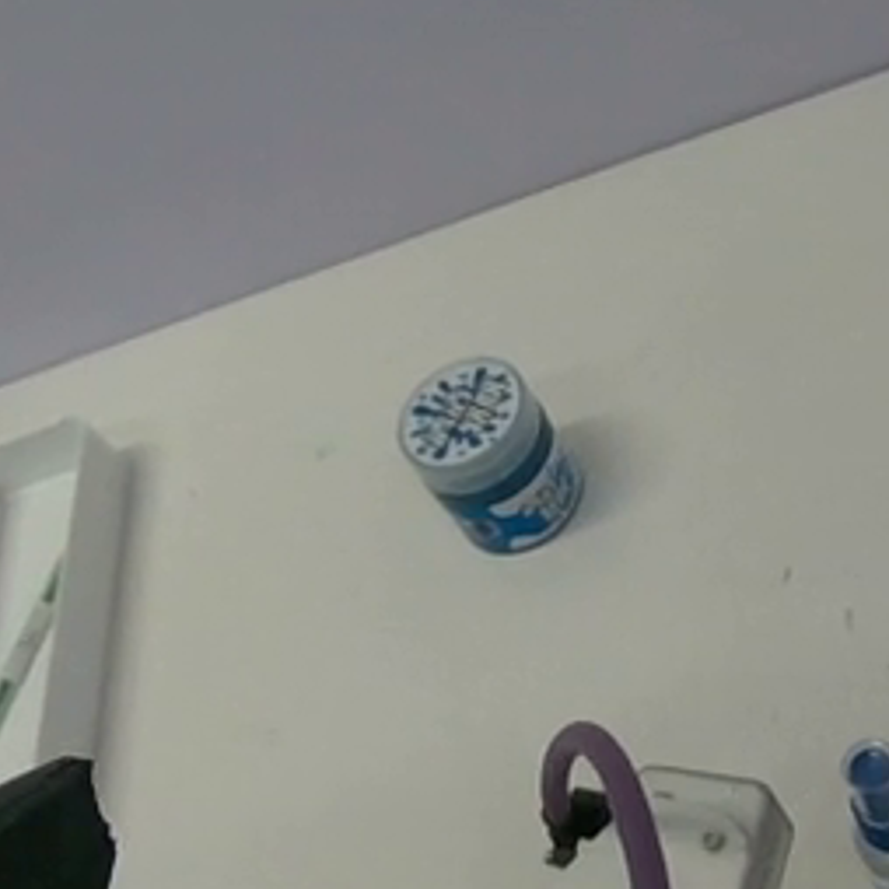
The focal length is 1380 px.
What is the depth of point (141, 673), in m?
0.710
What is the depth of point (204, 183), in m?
0.767
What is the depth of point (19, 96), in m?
0.711
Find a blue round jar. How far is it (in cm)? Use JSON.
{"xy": [484, 446], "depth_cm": 60.1}
